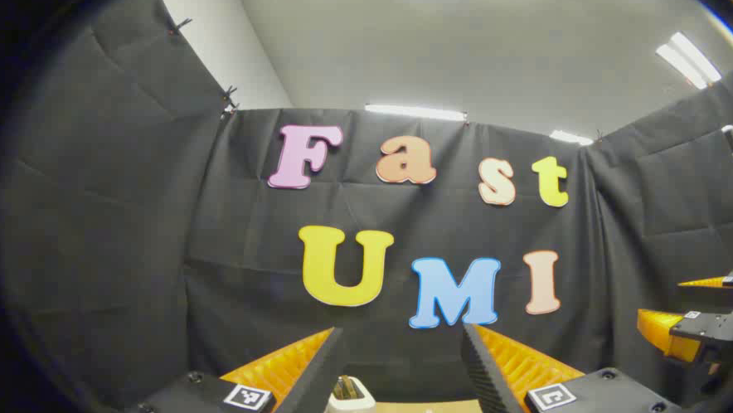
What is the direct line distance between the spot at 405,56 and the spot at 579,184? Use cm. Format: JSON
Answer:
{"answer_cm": 220.0}
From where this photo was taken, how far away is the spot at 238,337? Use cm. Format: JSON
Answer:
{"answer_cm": 87.8}
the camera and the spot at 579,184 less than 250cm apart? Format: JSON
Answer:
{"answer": true}
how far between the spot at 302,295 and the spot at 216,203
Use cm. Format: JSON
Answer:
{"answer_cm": 61.7}
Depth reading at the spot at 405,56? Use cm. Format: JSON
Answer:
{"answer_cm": 232.4}
